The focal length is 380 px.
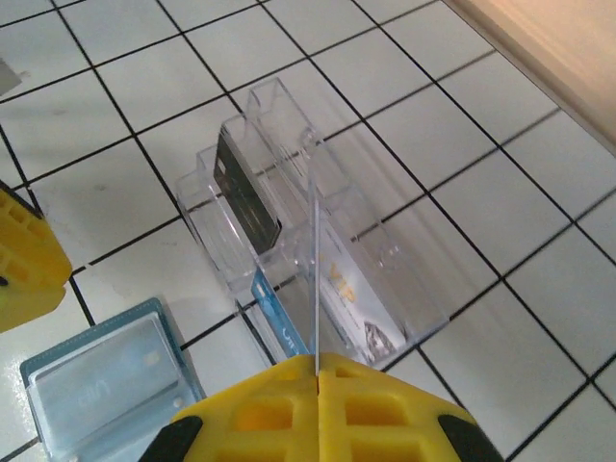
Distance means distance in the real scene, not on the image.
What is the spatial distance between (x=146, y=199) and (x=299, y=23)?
266 mm

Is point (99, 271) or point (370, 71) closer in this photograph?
point (99, 271)

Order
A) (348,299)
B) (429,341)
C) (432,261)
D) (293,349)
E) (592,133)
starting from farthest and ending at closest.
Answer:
(592,133) > (432,261) > (429,341) > (293,349) > (348,299)

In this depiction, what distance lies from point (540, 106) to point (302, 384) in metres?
0.449

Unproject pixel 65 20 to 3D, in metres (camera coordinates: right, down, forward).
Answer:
(-0.261, -0.232, 0.407)

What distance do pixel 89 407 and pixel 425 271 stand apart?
0.895ft

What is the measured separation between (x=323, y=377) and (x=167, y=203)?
0.952 ft

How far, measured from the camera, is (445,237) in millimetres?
338

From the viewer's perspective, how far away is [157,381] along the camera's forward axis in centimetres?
26.6

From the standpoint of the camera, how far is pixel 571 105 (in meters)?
0.411

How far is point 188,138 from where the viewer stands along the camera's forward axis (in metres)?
0.360

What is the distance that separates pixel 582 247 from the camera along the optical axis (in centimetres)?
34.3

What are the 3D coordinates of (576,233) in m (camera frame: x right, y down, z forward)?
(0.248, -0.002, 0.348)

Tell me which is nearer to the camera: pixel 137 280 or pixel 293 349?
pixel 293 349

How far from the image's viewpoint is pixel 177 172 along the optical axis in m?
0.345

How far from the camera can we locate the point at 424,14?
45.0 cm

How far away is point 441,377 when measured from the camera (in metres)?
0.290
